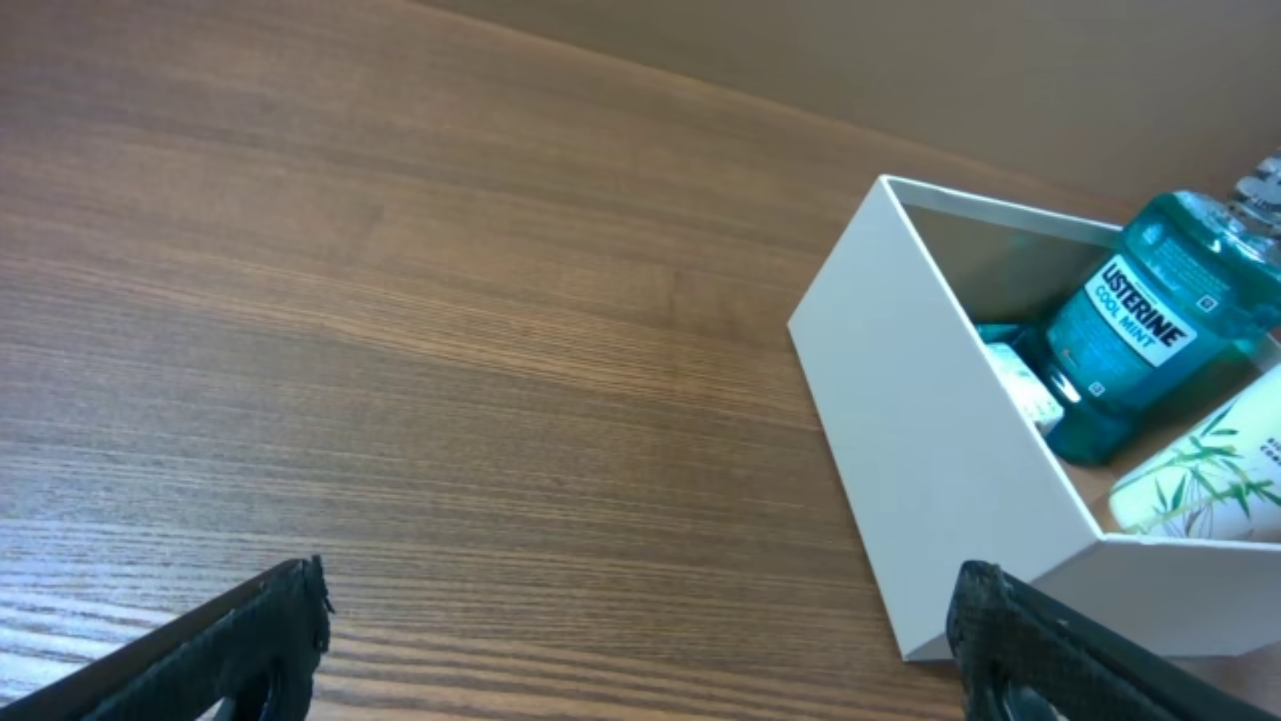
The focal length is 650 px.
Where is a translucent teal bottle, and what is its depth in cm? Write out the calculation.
Position in the image: (1175, 303)
Endpoints: (1118, 248), (1206, 365)
Span in the image = √((1206 - 1118)² + (365 - 248)²) = 146 px
Physical span ≈ 6.7 cm
Depth = focal length × physical span / span in the image = 650 × 6.7 / 146 = 29.8 cm
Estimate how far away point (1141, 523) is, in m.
0.281
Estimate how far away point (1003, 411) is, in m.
0.214
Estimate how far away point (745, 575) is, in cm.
25.9
